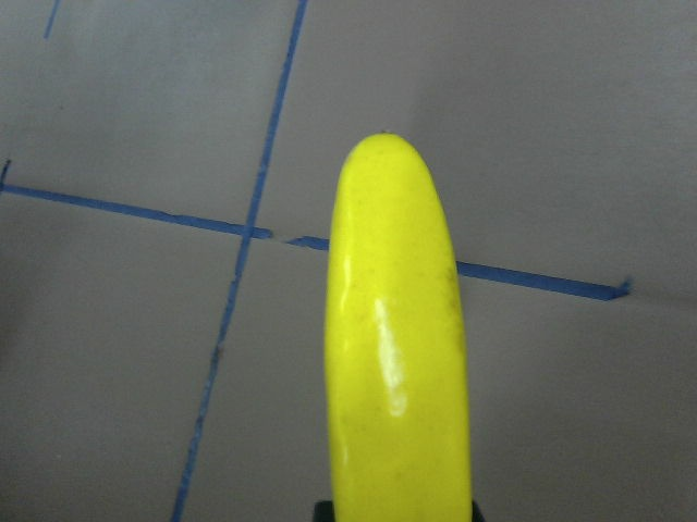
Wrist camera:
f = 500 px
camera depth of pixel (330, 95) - 45.9cm
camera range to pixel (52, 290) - 56.3cm
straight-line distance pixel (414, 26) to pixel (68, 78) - 44.7cm
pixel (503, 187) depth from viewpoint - 37.9cm
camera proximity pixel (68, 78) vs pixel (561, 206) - pixel (561, 206)
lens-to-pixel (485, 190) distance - 38.4cm
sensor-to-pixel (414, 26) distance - 43.6cm
